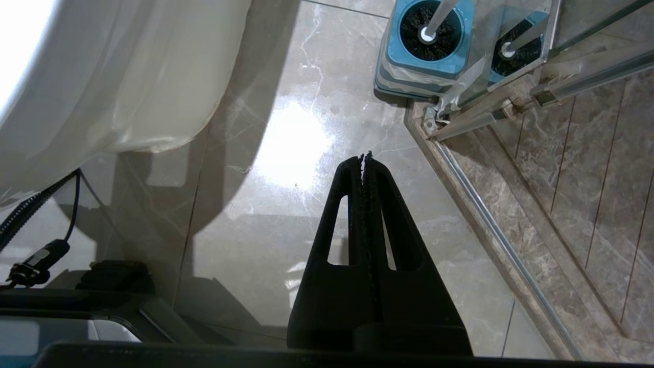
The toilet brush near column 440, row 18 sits 0.369 metres from the camera.
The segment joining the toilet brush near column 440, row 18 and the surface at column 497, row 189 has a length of 0.290 metres.
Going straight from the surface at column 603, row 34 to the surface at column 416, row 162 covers 0.372 metres.
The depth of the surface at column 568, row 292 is 0.533 metres.
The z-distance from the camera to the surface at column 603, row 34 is 0.201 metres.
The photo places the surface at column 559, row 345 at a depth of 0.528 metres.
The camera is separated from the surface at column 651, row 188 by 0.551 metres.
